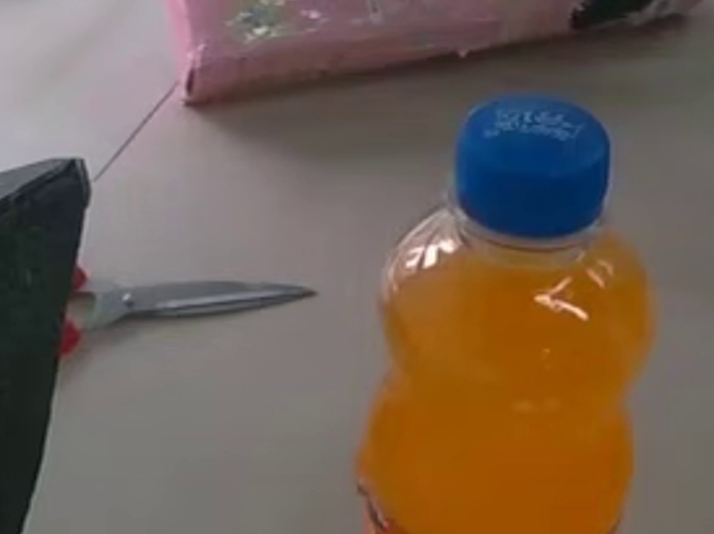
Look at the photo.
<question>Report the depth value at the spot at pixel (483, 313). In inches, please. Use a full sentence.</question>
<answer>The z-distance from the camera to the spot at pixel (483, 313) is 7.4 inches.</answer>
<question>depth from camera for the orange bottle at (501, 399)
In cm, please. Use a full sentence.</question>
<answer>The estimated depth of the orange bottle at (501, 399) from the camera is 19.5 centimetres.</answer>
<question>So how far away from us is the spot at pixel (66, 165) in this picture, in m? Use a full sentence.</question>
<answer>In camera coordinates, the spot at pixel (66, 165) has a depth of 0.097 metres.</answer>
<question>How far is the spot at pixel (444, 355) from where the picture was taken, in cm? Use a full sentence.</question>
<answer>From where the picture was taken, the spot at pixel (444, 355) is about 19.3 centimetres away.</answer>
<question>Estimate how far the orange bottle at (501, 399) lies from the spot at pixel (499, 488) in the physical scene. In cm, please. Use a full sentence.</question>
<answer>The Euclidean distance from the spot at pixel (499, 488) to the orange bottle at (501, 399) measures 2.3 centimetres.</answer>
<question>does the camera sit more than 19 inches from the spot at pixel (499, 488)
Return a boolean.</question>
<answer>false</answer>
